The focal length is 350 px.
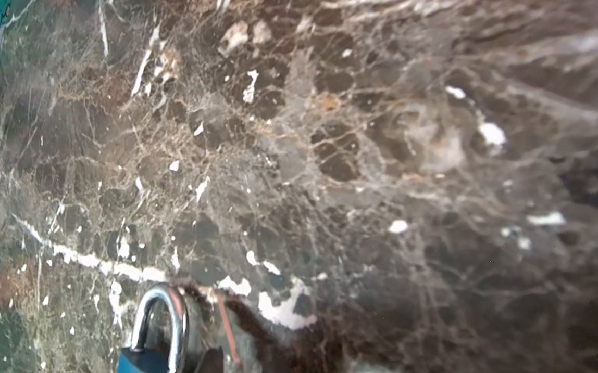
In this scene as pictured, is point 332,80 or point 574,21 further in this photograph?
point 332,80

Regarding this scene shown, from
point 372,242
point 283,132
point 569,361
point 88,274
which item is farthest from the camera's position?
point 88,274

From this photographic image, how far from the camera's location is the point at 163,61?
0.559 ft

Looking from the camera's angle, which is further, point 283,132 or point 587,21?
point 283,132

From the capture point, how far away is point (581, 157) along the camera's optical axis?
0.080 m

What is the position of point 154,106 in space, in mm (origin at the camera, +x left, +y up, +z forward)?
(74, 38, 168)

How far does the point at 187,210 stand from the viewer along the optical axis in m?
0.143

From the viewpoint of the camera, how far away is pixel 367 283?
99mm

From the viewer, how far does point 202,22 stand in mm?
156

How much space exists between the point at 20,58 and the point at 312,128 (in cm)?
40.5

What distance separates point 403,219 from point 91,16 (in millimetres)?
263

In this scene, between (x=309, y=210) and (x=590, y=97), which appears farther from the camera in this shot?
(x=309, y=210)

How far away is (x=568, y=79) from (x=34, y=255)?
29.6 centimetres

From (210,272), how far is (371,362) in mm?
63

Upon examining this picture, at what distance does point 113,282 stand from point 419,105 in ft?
0.512

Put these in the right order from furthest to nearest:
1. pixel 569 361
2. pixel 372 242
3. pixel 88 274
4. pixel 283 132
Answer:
pixel 88 274
pixel 283 132
pixel 372 242
pixel 569 361

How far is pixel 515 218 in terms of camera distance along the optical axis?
0.276 ft

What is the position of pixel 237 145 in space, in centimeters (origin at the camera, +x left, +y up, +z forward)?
(2.4, 1.4, 13.2)

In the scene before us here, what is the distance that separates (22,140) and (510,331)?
0.370 meters

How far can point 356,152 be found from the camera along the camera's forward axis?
105 millimetres

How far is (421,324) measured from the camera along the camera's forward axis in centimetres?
9.1

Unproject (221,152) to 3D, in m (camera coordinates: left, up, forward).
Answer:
(0.032, 0.013, 0.137)

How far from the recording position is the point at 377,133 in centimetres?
10.3
